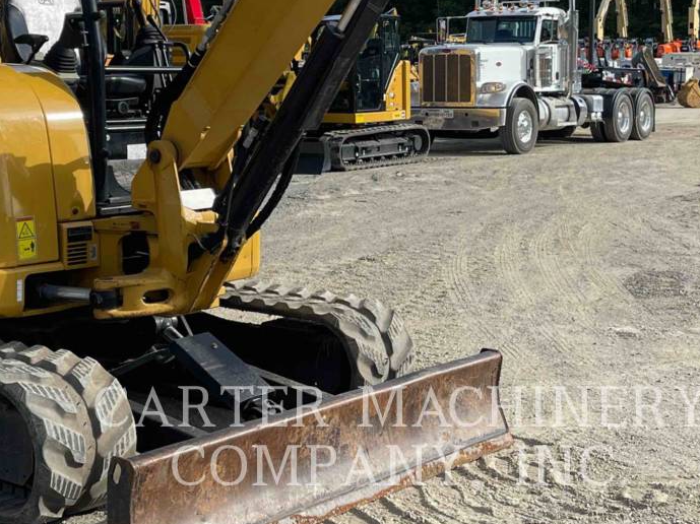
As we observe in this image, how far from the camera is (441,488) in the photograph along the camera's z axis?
507 cm

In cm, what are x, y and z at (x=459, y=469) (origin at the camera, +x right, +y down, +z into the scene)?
(49, 92, 527)

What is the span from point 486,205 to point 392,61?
579 cm

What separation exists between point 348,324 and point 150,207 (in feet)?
3.69

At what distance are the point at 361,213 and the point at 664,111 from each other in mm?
20215

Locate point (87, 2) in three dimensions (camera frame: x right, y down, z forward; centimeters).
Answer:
(-114, -112, 496)

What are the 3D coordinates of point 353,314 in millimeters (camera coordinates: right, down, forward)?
(16, 252, 5718)

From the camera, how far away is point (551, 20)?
2149 centimetres

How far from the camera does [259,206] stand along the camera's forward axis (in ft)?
16.9

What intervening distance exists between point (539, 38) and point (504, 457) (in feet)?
55.3

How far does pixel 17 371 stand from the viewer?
15.2 ft

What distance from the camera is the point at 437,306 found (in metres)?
8.66

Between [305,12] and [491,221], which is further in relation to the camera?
[491,221]

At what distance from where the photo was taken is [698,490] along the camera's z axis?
4979mm

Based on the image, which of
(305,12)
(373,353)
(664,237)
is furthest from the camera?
(664,237)

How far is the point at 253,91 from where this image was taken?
4834mm

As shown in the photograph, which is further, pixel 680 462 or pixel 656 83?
pixel 656 83

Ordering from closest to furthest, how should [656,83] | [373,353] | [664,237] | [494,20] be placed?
[373,353], [664,237], [494,20], [656,83]

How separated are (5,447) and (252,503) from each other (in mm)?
1041

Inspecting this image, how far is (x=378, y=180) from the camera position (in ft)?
53.3

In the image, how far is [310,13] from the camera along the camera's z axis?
182 inches

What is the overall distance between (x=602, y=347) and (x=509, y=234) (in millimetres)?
4261

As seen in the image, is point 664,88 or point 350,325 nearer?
point 350,325
